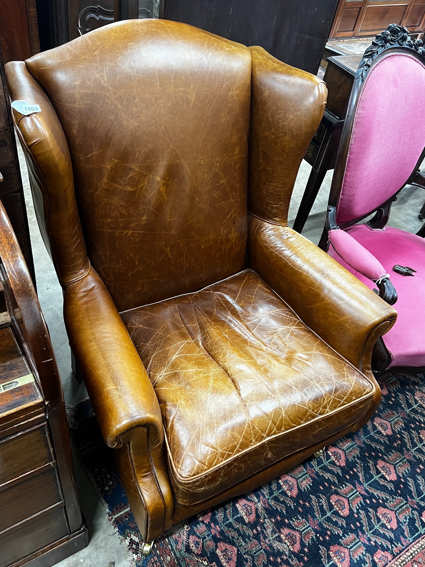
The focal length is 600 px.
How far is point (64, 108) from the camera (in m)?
1.319
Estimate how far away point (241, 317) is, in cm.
160.4
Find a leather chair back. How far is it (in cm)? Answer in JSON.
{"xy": [159, 154], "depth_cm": 145.1}
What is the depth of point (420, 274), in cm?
178.1
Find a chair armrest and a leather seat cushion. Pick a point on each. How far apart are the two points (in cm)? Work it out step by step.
Chair armrest: at (109, 363), depth ~ 124.8 cm
Leather seat cushion: at (239, 382), depth ~ 141.2 cm
Offset across the image ~ 28.9 cm
Depth offset = 141.2 - 124.8 = 16.4 cm
Distance = sqrt(offset across the image**2 + depth offset**2) = sqrt(28.9**2 + 16.4**2) = 33.2 cm
